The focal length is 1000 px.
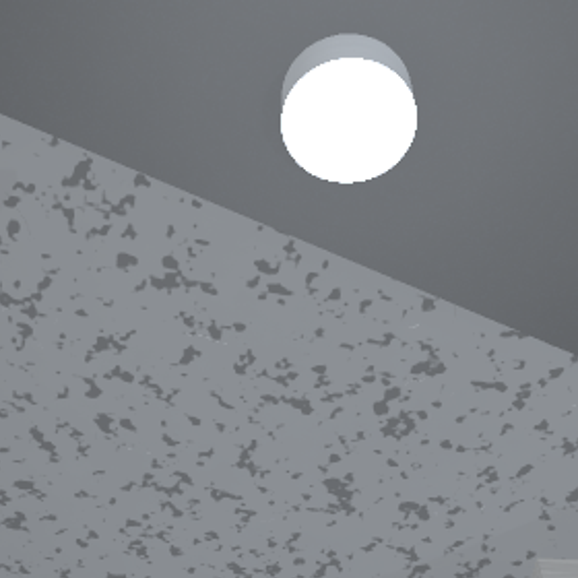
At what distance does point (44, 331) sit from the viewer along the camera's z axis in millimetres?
508

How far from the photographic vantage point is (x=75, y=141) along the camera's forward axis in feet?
1.45

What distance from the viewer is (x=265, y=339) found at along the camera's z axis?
511 millimetres

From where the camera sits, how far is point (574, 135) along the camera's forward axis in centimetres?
44.1

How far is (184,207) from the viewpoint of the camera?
46.5 centimetres

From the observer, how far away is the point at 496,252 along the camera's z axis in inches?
18.77

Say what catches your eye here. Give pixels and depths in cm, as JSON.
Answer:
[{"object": "cap", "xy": [347, 108], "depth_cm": 40.7}]
